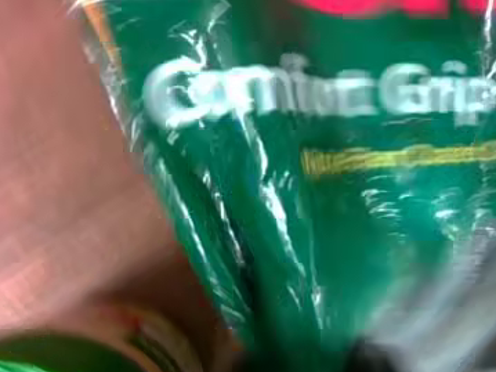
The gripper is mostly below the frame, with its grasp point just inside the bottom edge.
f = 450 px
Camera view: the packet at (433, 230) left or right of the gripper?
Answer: right
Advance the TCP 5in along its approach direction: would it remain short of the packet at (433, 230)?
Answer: nope
